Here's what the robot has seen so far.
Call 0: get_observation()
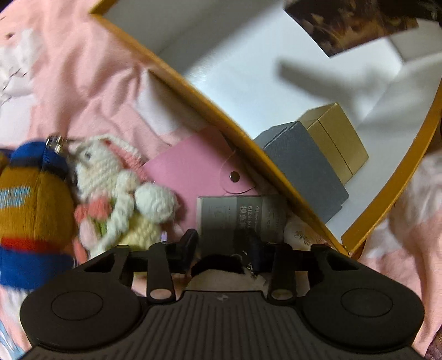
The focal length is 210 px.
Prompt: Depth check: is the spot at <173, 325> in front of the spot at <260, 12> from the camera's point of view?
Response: yes

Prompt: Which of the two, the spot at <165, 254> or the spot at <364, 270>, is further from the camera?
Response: the spot at <165, 254>

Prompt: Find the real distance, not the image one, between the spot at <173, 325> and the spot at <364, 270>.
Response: 7.3 cm

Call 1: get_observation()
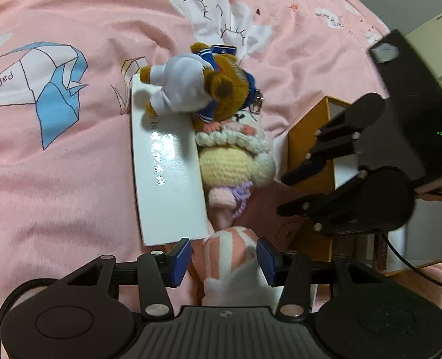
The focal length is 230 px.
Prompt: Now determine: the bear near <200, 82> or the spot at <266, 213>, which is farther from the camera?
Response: the spot at <266, 213>

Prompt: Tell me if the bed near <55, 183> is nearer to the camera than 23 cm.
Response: yes

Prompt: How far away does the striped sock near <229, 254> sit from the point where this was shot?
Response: 16.7 cm

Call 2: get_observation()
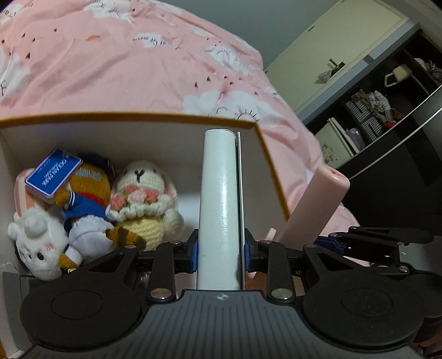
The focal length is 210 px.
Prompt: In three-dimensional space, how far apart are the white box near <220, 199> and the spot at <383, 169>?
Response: 177.5 cm

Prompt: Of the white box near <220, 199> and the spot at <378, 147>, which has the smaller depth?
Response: the white box near <220, 199>

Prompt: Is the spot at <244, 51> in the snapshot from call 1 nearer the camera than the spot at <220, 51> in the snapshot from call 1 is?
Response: no

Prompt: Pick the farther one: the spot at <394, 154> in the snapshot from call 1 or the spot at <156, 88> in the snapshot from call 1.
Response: the spot at <156, 88> in the snapshot from call 1

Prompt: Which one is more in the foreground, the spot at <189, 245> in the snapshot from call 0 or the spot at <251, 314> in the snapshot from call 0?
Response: the spot at <251, 314> in the snapshot from call 0

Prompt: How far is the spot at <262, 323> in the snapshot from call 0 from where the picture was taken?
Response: 4.9 cm

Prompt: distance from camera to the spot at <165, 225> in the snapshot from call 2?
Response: 18.0 cm

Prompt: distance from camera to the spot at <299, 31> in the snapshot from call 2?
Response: 183.0 cm

